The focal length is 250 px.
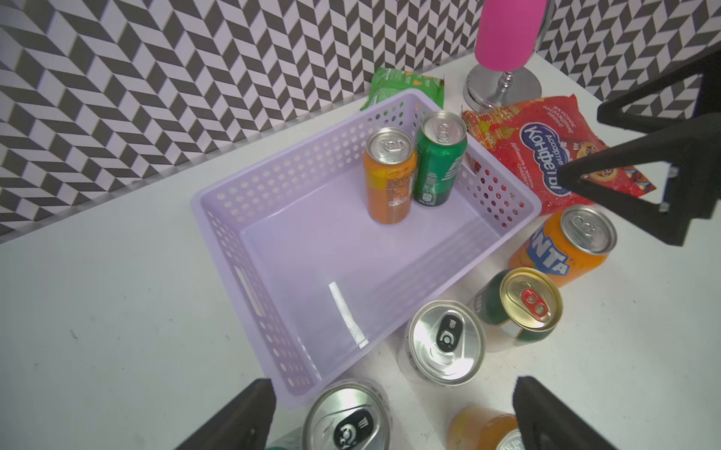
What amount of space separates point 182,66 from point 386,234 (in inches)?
13.89

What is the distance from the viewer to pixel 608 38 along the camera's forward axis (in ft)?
1.68

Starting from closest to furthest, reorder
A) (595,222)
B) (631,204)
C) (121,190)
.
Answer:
(631,204), (595,222), (121,190)

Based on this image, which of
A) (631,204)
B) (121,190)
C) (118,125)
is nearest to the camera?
(631,204)

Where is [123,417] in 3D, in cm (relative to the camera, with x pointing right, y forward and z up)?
(-28.3, 27.4, -17.8)

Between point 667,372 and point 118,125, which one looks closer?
point 667,372

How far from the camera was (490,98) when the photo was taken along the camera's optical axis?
487 millimetres

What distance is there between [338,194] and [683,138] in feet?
1.17

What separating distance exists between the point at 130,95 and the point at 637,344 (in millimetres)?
726

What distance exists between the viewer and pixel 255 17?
0.35m

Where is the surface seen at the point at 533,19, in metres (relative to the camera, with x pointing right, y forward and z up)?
(0.196, 0.332, 0.274)

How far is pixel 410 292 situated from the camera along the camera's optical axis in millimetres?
340

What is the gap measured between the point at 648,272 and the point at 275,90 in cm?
63.3

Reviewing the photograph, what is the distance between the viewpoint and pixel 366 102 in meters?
0.48

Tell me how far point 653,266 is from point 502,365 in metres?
0.28

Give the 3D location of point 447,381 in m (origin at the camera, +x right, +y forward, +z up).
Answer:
(0.045, 0.178, -0.092)

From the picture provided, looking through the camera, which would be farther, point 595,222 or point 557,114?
point 557,114

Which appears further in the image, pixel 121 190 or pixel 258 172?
pixel 121 190

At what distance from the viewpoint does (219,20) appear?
13.02 inches

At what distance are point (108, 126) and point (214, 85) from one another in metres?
0.15

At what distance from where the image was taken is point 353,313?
1.070ft

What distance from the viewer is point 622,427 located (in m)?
0.28

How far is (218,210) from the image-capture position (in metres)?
0.32
